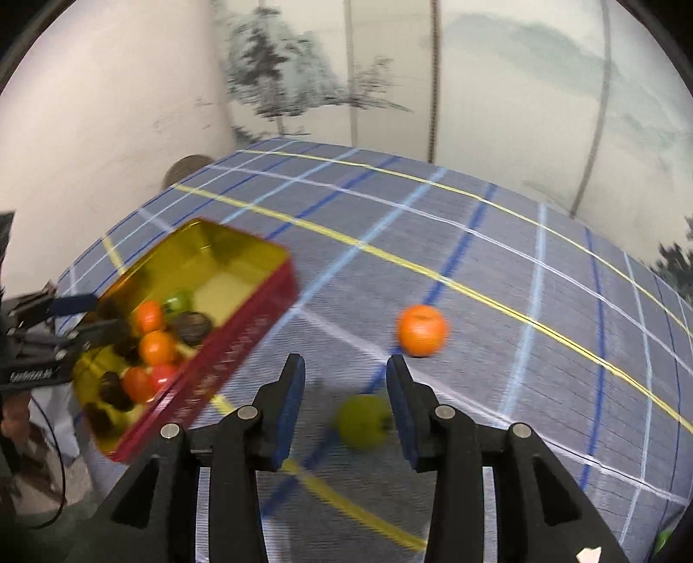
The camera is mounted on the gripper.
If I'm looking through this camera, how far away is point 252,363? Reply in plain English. About 20.8 cm from the camera.
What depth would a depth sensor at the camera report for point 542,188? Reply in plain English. It's roughly 57.8 cm from the lens.
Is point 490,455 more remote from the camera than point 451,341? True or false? false
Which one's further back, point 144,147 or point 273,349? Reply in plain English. point 144,147
